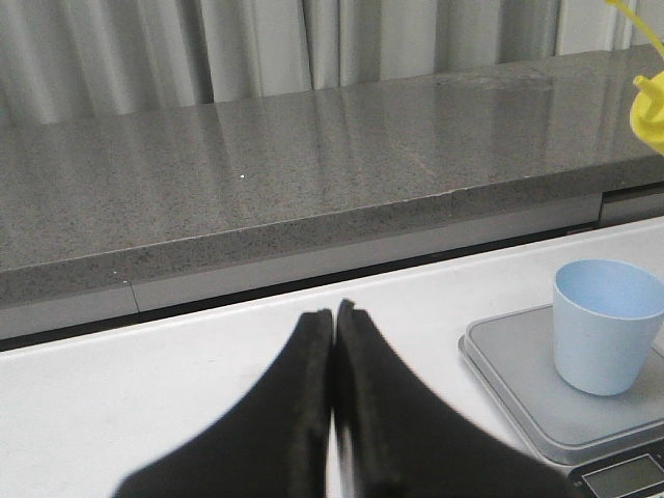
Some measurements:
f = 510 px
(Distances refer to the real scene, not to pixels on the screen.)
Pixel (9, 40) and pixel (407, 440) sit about 1133 mm from each other.
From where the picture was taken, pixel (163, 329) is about 560 mm away.
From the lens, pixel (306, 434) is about 70 mm away.
